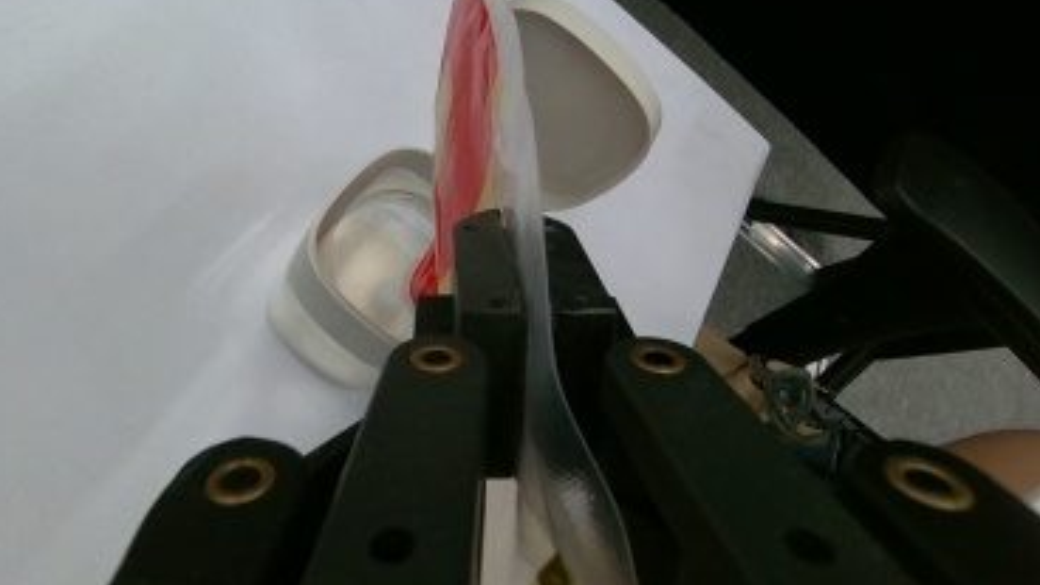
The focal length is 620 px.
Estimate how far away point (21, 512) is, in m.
0.240
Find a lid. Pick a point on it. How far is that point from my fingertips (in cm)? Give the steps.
Where the fingertips would meet: at (501, 265), depth ~ 11.2 cm
Lid: at (594, 100), depth ~ 20.2 cm
Ahead = object depth - fingertip depth = 20.2 - 11.2 = 9.0 cm
Right of the fingertips ~ 3.9 cm
Down from the fingertips ~ -5.3 cm
Distance = sqrt(ahead**2 + right**2 + down**2) = sqrt(9.0**2 + 3.9**2 + (-5.3)**2) = 11.1 cm
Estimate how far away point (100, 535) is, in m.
0.248
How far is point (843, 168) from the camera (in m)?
1.314
